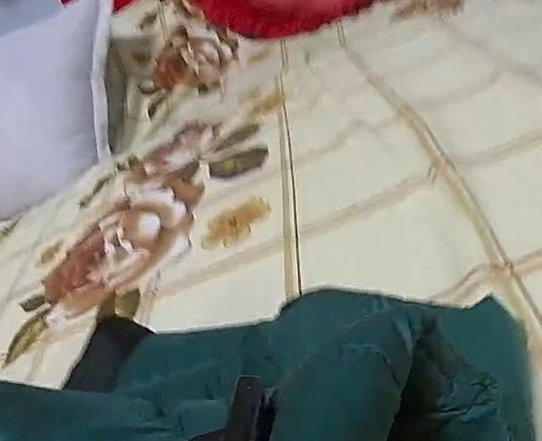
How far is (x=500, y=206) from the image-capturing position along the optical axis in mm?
249

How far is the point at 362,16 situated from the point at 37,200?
580mm

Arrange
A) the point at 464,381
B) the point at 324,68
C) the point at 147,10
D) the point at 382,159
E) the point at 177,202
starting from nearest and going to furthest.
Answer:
the point at 464,381, the point at 382,159, the point at 177,202, the point at 324,68, the point at 147,10

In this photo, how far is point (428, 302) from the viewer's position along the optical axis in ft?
0.691

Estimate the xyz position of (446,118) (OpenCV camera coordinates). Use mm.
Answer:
(125, -75, 346)

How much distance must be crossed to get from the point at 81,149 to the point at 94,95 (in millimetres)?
98

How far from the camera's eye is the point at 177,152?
550 millimetres

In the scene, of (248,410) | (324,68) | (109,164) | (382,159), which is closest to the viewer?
(248,410)

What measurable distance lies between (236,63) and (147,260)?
57.1 centimetres

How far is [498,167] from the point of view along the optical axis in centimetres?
27.4

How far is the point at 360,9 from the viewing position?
824mm

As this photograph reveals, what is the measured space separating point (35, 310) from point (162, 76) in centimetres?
57.1

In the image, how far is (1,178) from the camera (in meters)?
0.711

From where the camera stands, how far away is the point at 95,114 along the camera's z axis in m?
0.746

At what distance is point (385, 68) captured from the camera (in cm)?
47.2

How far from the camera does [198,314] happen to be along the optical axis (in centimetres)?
30.5

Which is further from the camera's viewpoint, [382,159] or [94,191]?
[94,191]

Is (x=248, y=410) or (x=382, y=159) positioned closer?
(x=248, y=410)

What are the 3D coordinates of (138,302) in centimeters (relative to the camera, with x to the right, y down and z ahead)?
(-9.4, 5.7, 34.9)

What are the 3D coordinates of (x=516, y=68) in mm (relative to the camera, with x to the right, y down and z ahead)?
(194, -125, 361)

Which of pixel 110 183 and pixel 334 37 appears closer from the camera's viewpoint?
pixel 110 183

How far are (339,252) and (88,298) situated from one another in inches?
8.67

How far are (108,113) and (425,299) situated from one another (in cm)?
66.7
